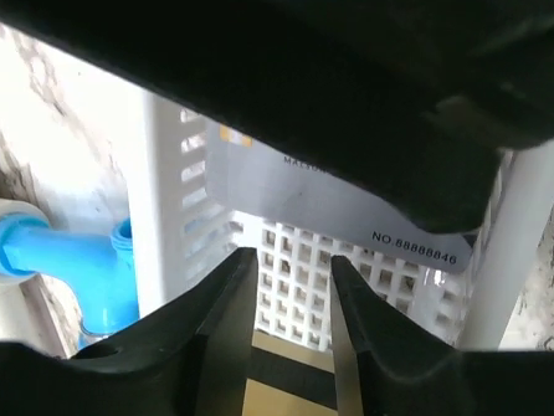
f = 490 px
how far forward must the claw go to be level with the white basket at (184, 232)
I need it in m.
0.013

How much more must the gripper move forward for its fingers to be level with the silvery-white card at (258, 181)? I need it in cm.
2.9

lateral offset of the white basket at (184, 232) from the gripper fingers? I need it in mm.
34 to the left

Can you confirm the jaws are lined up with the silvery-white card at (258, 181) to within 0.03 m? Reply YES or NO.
YES

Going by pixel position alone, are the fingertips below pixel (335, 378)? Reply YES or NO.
NO

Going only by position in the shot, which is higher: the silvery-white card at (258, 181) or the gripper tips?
the silvery-white card at (258, 181)

